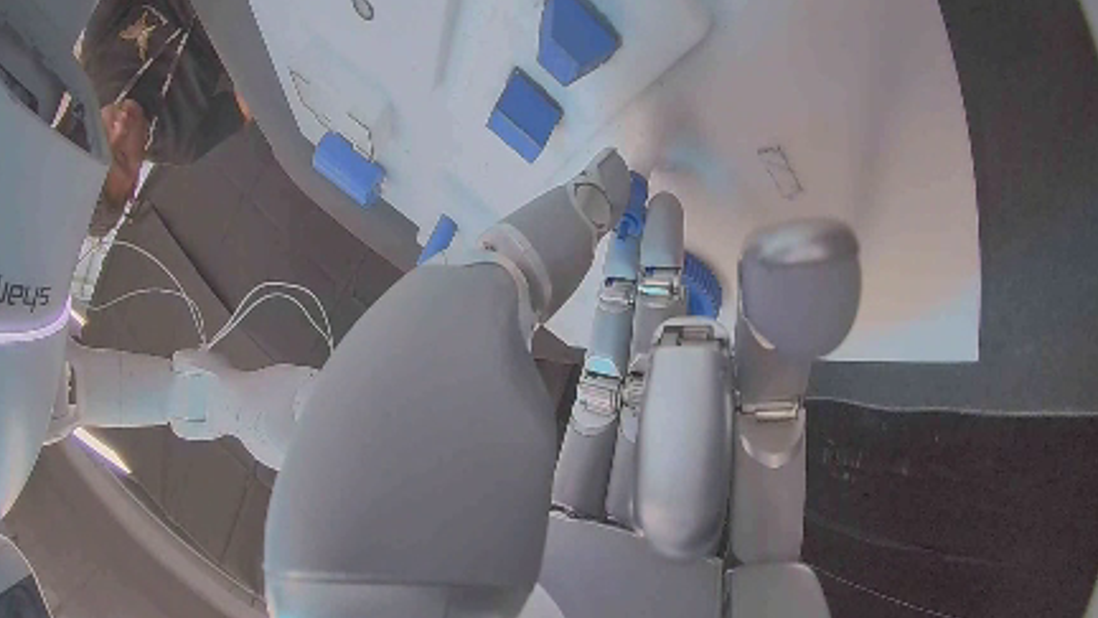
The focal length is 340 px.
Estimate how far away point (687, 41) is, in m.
0.075
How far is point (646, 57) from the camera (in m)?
0.085
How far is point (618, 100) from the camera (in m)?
0.103
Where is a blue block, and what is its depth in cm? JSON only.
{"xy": [573, 36], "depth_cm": 7.9}
